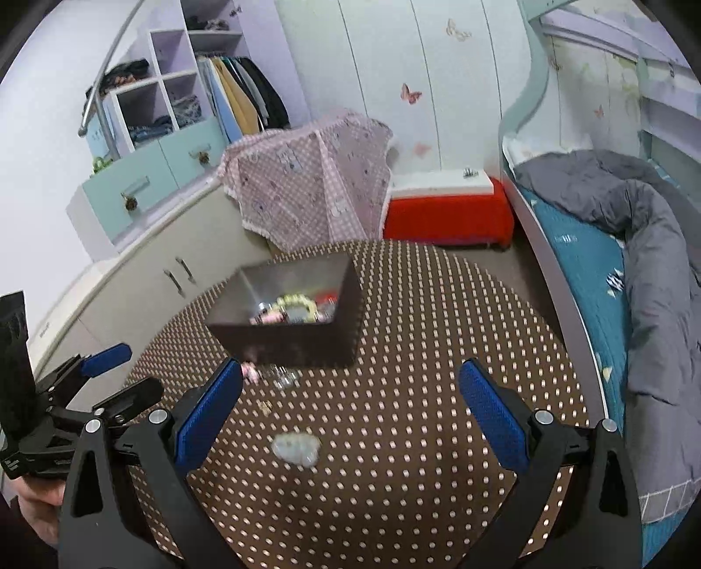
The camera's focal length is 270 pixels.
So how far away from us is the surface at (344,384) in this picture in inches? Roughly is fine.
9 in

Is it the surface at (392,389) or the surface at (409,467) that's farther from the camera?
the surface at (392,389)

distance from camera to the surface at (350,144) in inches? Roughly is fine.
42 in

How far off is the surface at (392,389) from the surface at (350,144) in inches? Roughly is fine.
44 in

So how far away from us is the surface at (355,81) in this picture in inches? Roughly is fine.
49 in

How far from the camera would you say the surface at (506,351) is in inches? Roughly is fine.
8 in

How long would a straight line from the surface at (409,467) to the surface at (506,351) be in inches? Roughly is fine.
5 in

